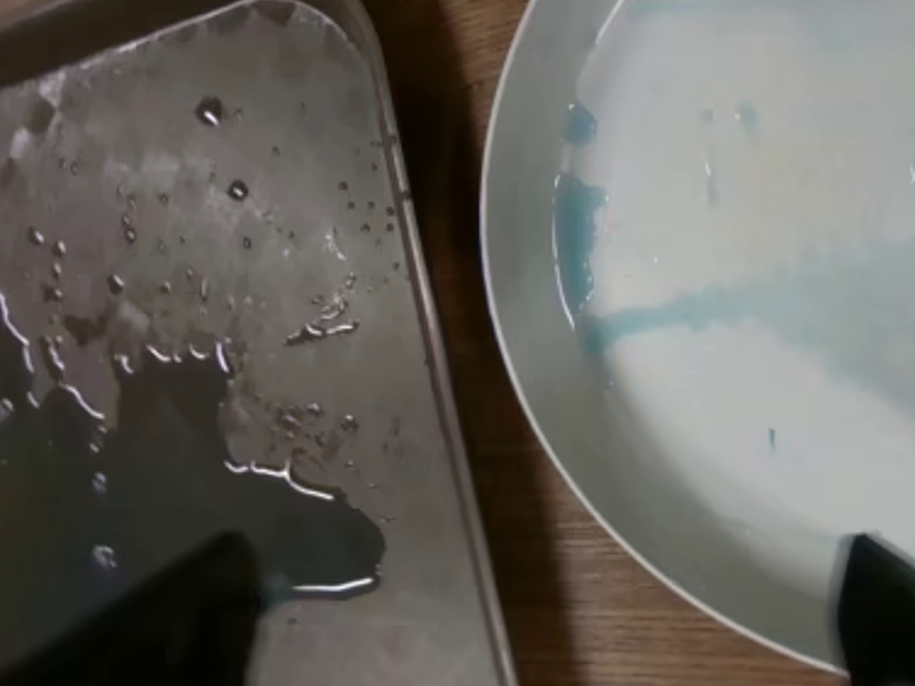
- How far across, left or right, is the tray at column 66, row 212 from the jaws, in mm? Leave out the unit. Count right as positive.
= -154
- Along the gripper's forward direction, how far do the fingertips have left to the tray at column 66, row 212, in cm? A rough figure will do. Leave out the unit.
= 16
